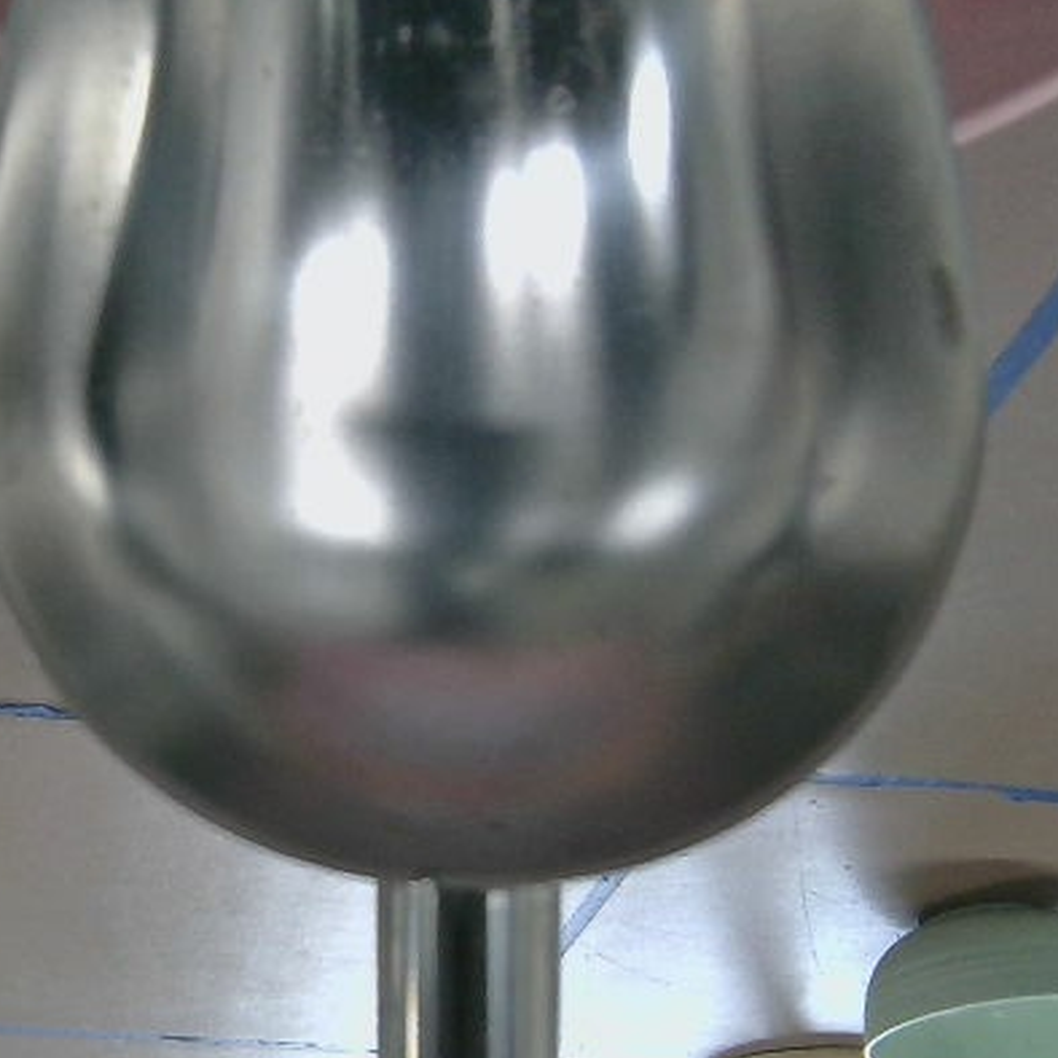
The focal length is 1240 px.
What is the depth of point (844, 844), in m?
0.544
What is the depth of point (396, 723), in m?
0.093
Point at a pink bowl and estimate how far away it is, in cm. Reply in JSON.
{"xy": [1027, 33], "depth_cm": 15.3}
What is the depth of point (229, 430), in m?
0.087
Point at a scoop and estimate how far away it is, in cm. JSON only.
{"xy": [471, 401], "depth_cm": 8.4}
